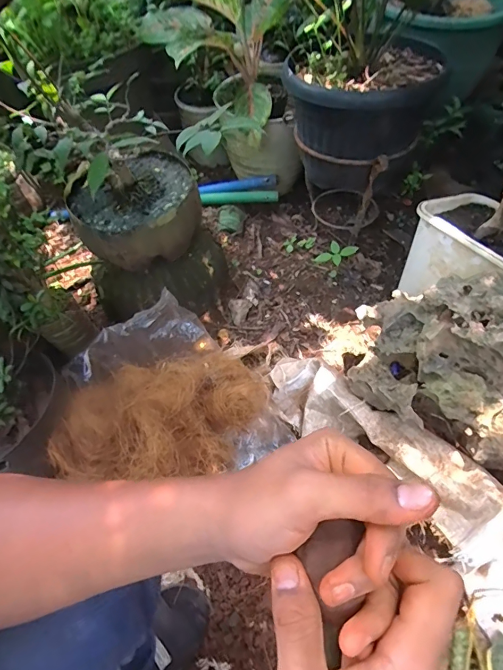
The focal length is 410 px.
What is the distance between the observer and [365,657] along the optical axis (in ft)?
0.633

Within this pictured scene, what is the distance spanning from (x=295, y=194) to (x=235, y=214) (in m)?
0.207

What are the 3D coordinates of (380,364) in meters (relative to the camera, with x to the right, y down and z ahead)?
(0.227, 0.052, 0.717)

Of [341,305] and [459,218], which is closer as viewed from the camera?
[459,218]

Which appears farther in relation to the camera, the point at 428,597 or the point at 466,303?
the point at 466,303

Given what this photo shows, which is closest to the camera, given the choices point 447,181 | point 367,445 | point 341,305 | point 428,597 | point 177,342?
point 428,597

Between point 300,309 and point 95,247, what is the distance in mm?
472

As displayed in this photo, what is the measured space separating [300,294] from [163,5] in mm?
792

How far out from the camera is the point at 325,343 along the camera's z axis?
2.964ft

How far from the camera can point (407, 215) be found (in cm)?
109.0

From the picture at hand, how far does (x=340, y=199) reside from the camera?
1184 millimetres

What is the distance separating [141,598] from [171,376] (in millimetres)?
368

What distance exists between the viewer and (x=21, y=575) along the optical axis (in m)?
0.246

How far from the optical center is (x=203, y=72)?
1.189m

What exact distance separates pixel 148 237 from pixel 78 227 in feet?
0.426

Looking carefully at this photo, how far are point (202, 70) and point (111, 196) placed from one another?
677 millimetres

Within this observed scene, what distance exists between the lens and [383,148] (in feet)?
2.425

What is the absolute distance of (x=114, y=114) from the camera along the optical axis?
70.7cm

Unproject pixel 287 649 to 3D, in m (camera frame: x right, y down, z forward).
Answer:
(0.017, 0.144, 0.186)

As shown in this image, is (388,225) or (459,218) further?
(388,225)

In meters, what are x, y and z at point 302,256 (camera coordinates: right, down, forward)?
(0.130, -0.201, 1.045)

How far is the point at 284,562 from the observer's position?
0.678ft

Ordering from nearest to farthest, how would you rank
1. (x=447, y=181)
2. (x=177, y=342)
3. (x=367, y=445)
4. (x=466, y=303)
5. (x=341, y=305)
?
(x=466, y=303)
(x=367, y=445)
(x=177, y=342)
(x=341, y=305)
(x=447, y=181)
